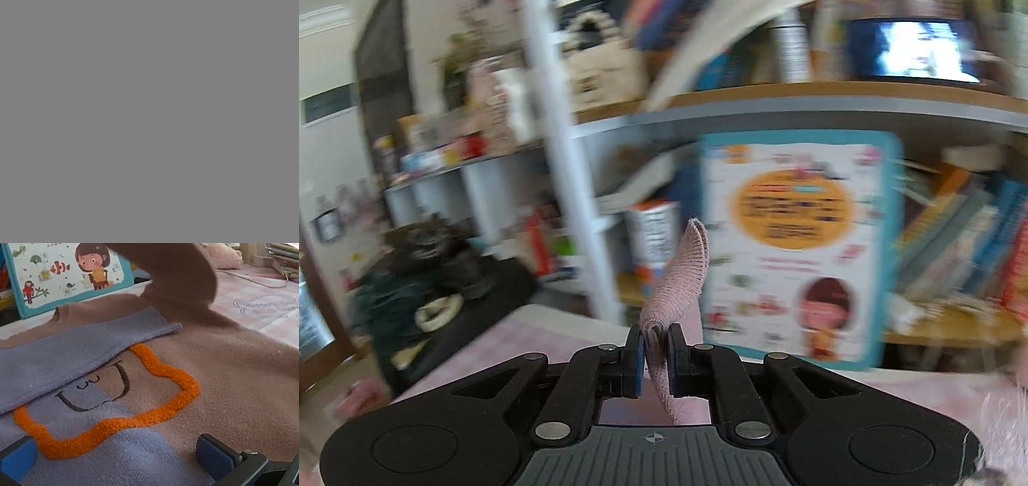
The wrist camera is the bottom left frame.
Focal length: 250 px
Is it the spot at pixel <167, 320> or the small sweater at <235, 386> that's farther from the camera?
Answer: the spot at pixel <167, 320>
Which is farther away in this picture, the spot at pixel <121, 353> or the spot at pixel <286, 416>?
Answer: the spot at pixel <121, 353>
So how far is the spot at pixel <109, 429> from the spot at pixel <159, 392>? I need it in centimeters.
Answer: 6.2 cm
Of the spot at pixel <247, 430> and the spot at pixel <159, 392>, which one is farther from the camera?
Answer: the spot at pixel <159, 392>
